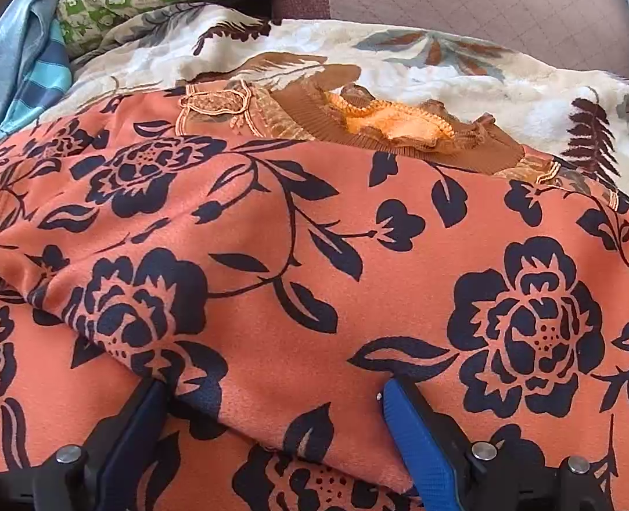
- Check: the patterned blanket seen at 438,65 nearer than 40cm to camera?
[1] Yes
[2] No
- 1
